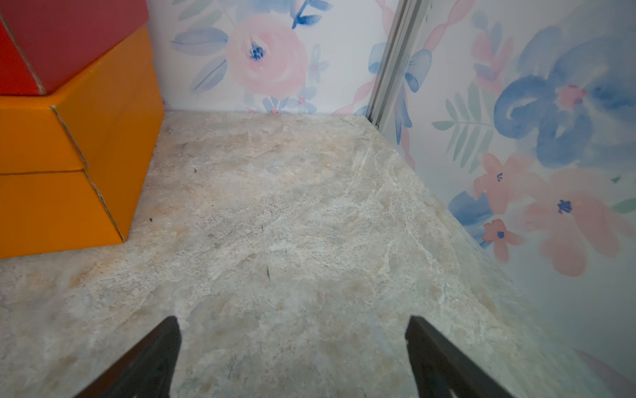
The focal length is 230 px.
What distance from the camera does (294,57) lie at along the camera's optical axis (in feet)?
1.372

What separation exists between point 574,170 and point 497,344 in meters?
0.173

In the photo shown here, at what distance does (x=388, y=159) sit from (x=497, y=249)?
178mm

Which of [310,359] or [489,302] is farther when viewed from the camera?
[489,302]

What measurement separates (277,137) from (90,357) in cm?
30.5

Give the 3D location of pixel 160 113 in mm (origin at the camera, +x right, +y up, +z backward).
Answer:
(-242, 122, -338)

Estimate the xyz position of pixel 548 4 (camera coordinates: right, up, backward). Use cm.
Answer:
(22.8, 18.1, -25.1)

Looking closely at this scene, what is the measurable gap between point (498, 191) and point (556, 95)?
0.350ft

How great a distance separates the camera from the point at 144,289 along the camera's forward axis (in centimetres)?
17.4

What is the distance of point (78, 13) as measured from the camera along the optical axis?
152mm

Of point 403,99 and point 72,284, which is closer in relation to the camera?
point 72,284

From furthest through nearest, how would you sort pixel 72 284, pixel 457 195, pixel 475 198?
pixel 457 195 > pixel 475 198 > pixel 72 284

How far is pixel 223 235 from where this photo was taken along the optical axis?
22.2 centimetres

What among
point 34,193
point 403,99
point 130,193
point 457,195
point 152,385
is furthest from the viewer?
point 403,99

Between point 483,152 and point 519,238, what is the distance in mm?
106

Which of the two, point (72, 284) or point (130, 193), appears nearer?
point (72, 284)

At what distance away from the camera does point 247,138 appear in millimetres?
353

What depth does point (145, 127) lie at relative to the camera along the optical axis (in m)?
0.269

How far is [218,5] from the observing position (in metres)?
0.342

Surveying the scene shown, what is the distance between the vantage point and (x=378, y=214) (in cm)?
28.3

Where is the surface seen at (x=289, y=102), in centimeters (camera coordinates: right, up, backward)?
(-6.0, 18.0, -46.3)

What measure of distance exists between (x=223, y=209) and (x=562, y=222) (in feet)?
1.136

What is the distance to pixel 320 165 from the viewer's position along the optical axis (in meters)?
0.335
